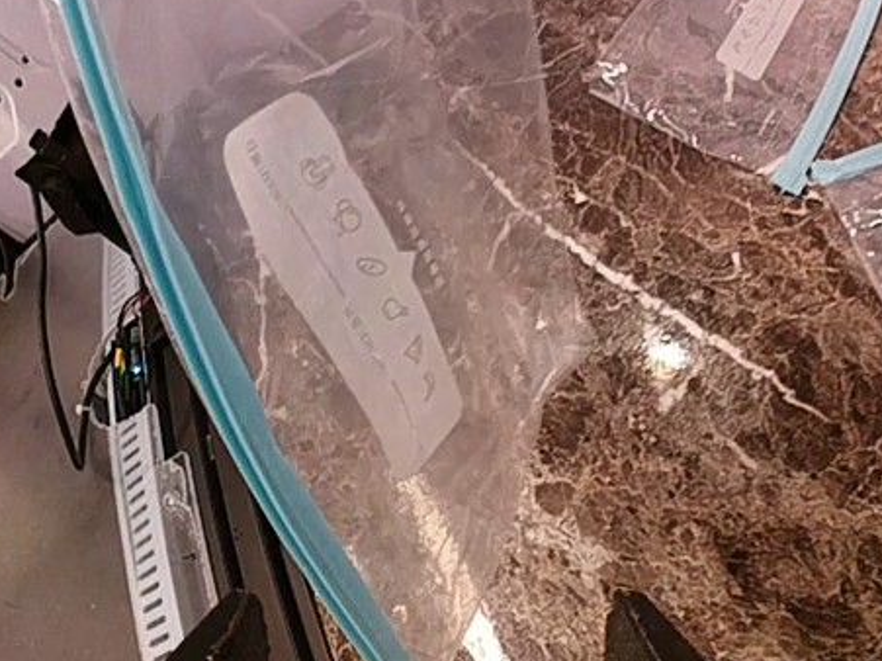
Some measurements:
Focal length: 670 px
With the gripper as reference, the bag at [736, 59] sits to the right.
